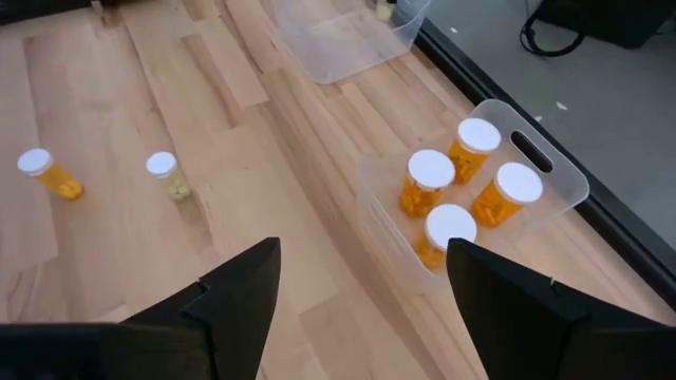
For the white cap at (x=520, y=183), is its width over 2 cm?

yes

